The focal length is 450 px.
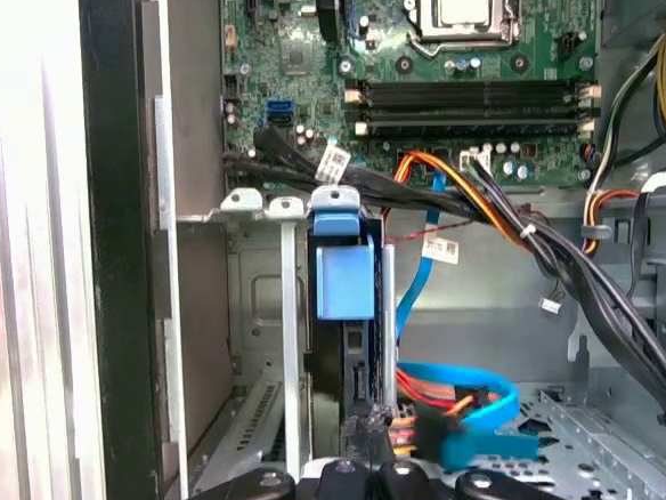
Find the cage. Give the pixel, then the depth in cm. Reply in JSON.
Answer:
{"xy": [248, 266], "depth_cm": 32.3}

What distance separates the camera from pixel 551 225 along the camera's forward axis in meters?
0.308

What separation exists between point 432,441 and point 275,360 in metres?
0.178

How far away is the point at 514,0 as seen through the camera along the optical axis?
11.47 inches

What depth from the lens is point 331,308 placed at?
0.545 ft

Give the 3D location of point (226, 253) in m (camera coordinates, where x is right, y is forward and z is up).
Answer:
(-0.076, 0.322, -0.003)

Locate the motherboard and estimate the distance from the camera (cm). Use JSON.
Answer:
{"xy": [429, 82], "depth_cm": 29.2}

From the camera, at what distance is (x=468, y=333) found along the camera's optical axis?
325mm

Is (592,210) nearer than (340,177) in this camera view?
No

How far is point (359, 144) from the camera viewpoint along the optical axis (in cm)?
29.9

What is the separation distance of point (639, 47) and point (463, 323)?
0.718 ft

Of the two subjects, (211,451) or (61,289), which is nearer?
(211,451)

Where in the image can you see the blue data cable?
(500, 411)

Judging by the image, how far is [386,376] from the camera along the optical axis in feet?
0.582

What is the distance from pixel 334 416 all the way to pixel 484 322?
0.610ft

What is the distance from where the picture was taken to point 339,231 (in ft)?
0.533

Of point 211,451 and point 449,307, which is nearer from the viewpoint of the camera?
point 211,451

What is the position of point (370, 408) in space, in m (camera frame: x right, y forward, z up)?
(0.014, 0.172, -0.061)

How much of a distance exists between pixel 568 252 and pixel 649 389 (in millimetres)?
75

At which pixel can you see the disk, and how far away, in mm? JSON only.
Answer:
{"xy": [349, 357], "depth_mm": 172}

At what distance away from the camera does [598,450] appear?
0.234 metres
